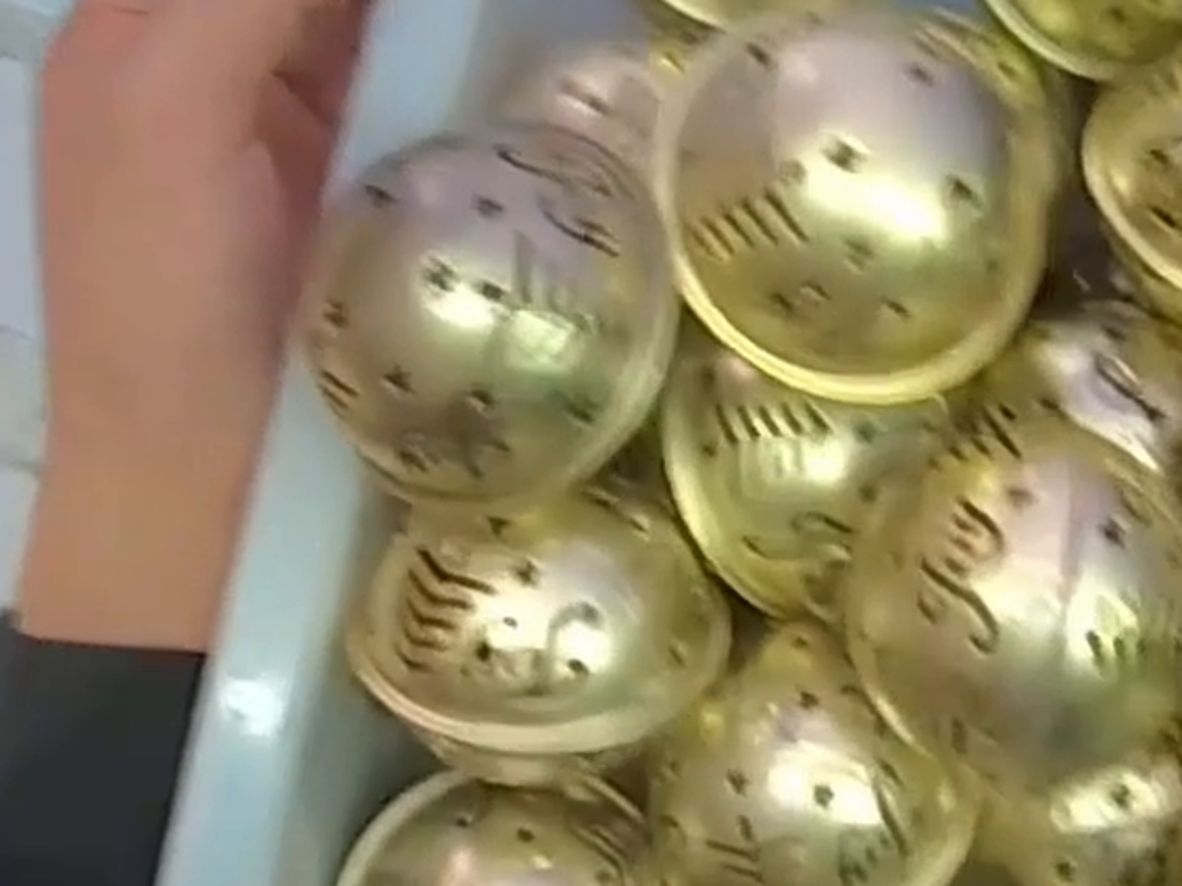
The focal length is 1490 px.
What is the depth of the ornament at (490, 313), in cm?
22.3
